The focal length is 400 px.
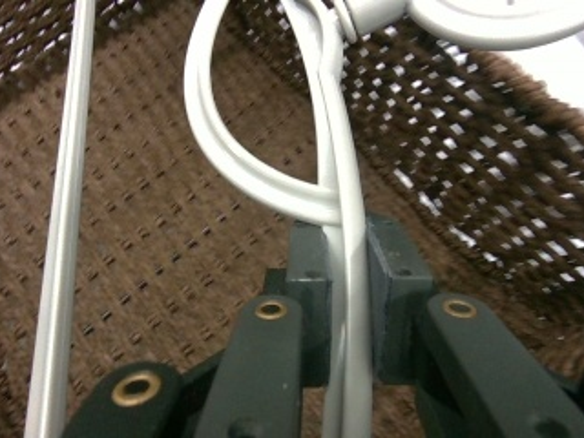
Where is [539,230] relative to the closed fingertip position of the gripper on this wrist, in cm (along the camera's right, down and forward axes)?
(9.5, -0.2, 5.7)

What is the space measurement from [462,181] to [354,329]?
0.14m

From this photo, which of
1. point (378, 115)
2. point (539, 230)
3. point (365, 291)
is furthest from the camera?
point (378, 115)

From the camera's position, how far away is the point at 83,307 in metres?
0.23

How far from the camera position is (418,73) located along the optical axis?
0.555 ft

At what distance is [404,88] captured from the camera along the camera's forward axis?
18.3 centimetres

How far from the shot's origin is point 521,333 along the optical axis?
0.695 feet

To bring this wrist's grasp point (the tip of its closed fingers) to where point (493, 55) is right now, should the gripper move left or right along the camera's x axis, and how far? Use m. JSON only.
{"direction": "right", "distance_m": 0.059}

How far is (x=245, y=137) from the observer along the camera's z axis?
263 mm

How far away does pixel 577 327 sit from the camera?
191 millimetres

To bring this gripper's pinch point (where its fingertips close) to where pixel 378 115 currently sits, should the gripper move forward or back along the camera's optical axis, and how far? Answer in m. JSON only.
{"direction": "forward", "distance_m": 0.101}

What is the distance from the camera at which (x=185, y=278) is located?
23.2 cm

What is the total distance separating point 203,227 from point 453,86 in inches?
6.19

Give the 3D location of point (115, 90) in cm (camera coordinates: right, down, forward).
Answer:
(-12.2, -9.0, 28.0)

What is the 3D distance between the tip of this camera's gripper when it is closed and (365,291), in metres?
0.04

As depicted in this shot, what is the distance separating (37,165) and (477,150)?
26.1 centimetres

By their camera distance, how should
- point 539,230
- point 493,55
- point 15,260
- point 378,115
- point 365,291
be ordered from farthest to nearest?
point 15,260
point 378,115
point 539,230
point 493,55
point 365,291

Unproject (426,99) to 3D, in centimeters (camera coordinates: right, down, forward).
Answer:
(6.1, -5.4, 17.6)

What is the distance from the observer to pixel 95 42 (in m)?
0.29

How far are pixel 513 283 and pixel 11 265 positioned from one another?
288 mm

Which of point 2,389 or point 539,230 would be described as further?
point 2,389

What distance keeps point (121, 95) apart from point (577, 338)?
12.13 inches

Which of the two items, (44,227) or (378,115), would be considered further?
(44,227)

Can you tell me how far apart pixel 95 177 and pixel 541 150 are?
0.804 ft

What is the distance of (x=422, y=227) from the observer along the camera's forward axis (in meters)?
0.23

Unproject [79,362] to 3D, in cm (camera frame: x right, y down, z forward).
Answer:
(-11.5, 7.8, 21.9)

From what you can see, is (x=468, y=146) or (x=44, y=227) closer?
(x=468, y=146)
